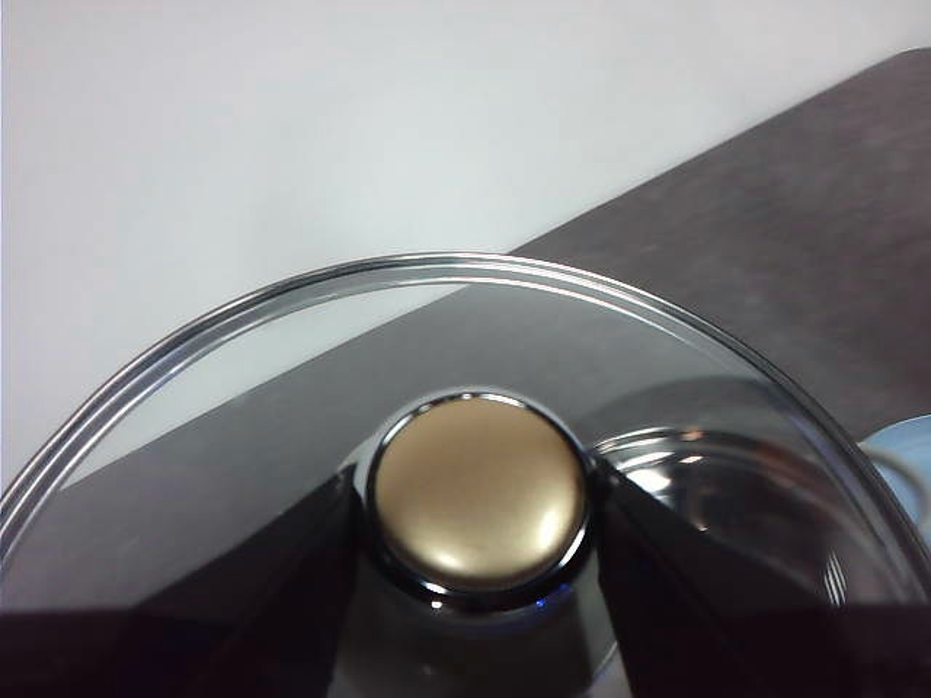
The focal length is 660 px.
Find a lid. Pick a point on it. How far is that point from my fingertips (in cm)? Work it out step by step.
Where the fingertips would meet: pixel (475, 483), depth ≈ 13.3 cm
Lid: pixel (425, 473), depth ≈ 11.3 cm
Ahead = object depth − fingertip depth = 11.3 − 13.3 = -2.0 cm
Right of the fingertips ≈ -0.9 cm
Down from the fingertips ≈ -0.6 cm
Straight-line distance = √(ahead² + right² + down²) = √((-2.0)² + (-0.9)² + (-0.6)²) = 2.3 cm
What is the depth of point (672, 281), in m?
0.729
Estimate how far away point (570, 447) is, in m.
0.119
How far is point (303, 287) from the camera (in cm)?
19.9
